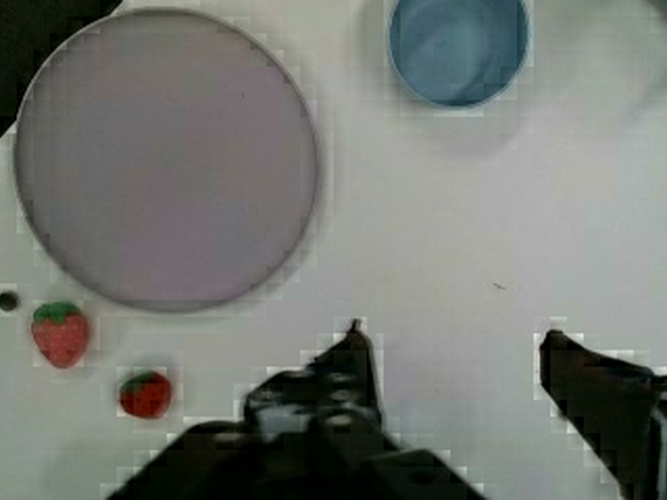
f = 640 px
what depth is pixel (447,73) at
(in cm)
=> 50 cm
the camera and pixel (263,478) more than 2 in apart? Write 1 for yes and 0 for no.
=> 1
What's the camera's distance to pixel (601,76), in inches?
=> 20 in
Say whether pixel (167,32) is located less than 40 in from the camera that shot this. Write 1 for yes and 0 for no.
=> 1
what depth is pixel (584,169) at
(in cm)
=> 51 cm
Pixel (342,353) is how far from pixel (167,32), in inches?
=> 16 in
